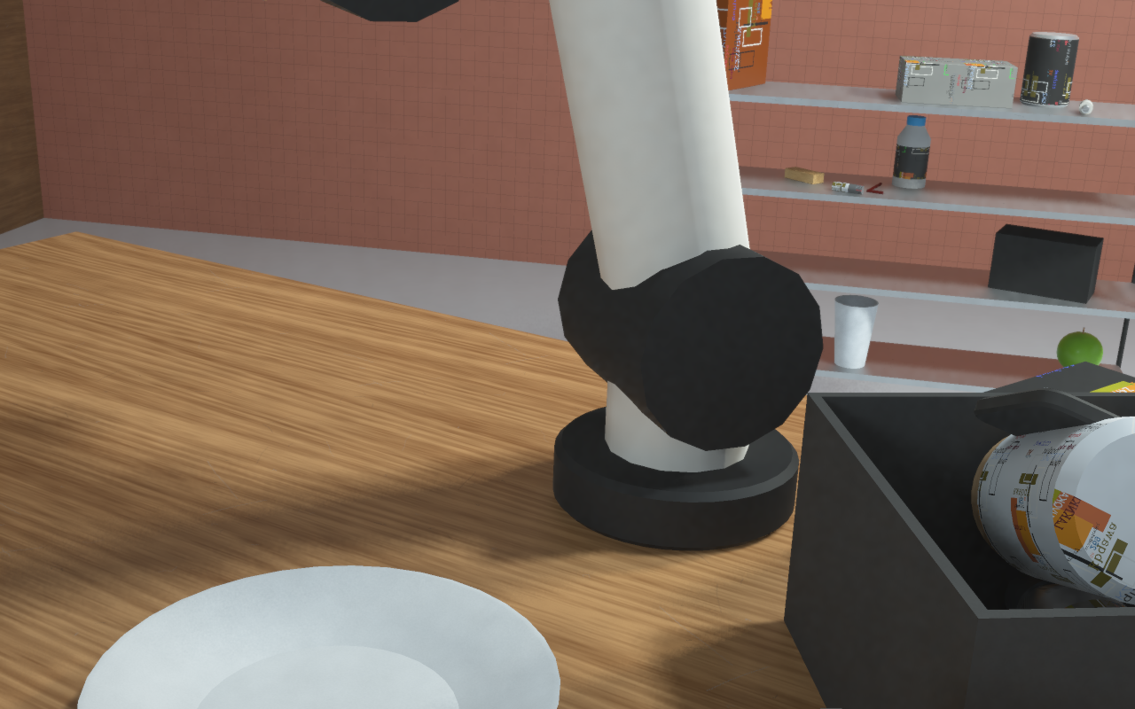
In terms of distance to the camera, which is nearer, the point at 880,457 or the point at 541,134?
the point at 880,457

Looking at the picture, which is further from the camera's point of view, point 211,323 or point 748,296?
point 211,323

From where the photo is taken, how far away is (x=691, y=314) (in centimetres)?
66.5

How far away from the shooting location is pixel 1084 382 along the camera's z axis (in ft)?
2.519

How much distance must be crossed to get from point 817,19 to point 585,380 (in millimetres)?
2817

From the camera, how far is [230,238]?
4.050 meters

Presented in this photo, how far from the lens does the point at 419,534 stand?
0.713 m

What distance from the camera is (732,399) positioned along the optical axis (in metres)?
0.692

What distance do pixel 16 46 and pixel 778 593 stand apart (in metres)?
3.915

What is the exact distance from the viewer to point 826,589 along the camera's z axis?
572 millimetres

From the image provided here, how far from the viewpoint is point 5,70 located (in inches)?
155.24

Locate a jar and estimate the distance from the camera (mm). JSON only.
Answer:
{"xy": [1064, 505], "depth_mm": 495}

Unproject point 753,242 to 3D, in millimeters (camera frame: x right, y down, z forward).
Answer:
(535, -323, 3758)

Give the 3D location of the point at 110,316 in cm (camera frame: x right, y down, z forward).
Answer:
(-36.8, -3.0, 105.0)

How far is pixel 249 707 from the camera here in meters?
0.551

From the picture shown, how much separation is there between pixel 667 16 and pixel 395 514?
1.020 ft

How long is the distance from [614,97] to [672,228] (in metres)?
0.074

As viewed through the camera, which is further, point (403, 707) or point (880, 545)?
point (403, 707)
